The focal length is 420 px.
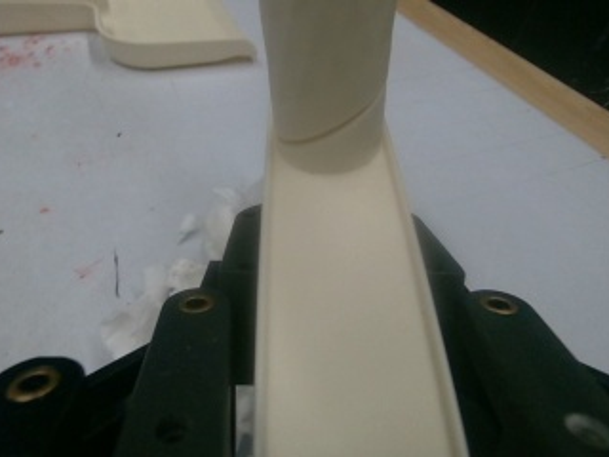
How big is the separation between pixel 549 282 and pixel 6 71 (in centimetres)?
33.4

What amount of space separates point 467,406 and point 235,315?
0.042 metres

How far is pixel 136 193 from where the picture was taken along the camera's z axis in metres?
0.197

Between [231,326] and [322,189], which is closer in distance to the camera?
[231,326]

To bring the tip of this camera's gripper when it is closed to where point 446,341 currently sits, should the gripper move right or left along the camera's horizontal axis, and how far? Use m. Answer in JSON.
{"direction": "right", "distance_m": 0.020}

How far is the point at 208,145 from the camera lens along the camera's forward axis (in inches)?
8.95

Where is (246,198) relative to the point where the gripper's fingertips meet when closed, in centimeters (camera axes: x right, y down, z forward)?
(-3.3, -2.1, 8.8)

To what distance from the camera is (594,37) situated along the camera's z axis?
134.9 cm

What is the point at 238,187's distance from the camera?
20.7cm

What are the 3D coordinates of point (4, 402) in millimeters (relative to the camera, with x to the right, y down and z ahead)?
(-41, 24, 54)

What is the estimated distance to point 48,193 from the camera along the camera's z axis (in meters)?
0.190

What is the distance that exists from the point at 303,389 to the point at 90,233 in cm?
14.8

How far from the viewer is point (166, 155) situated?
8.59 inches

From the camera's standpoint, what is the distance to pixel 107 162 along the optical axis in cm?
20.9

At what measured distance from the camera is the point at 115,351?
0.141 meters

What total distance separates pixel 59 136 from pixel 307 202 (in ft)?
0.620

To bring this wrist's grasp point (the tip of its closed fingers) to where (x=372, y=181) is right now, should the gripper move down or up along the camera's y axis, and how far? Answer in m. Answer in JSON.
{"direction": "up", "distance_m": 0.017}

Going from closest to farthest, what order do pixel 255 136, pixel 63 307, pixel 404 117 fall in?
pixel 63 307, pixel 255 136, pixel 404 117

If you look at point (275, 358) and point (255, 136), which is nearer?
point (275, 358)

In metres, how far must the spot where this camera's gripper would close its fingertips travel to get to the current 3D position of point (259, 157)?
0.125

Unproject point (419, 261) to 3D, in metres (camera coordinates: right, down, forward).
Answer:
(0.022, 0.006, 0.081)

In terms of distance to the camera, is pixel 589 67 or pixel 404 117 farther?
pixel 589 67

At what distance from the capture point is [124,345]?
5.61 inches

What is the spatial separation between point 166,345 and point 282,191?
4.6cm

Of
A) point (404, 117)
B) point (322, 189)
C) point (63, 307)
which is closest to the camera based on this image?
point (322, 189)

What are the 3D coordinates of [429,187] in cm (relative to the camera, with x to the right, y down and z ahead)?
(6.7, -2.2, 22.5)

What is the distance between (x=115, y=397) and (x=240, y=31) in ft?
1.060
